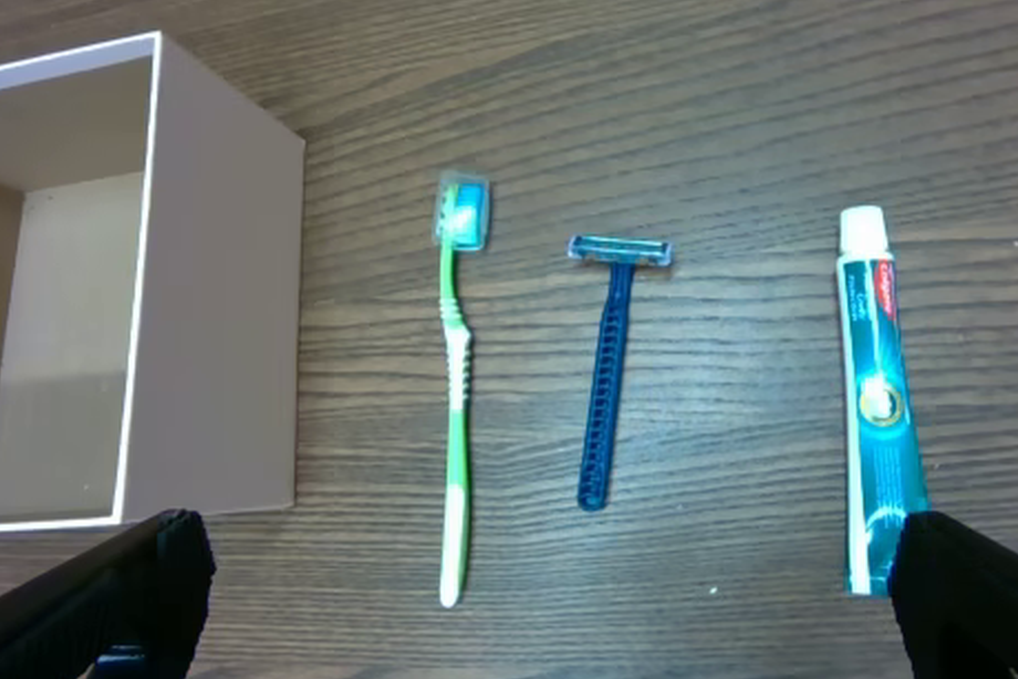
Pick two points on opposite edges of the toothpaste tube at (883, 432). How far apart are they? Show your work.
Actual span ≈ 14.2 cm
Endpoints: (877, 208), (888, 588)
Apparent span = √((888 - 877)² + (588 - 208)²) = 380 px
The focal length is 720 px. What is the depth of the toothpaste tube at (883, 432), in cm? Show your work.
Depth = focal length × actual span / apparent span = 720 × 14.2 / 380 = 26.9 cm
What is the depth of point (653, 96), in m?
0.335
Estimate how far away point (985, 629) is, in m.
0.075
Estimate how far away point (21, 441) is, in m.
0.375
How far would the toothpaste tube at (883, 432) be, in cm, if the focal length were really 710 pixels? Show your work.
Depth = focal length × actual span / apparent span = 710 × 14.2 / 380 = 26.5 cm
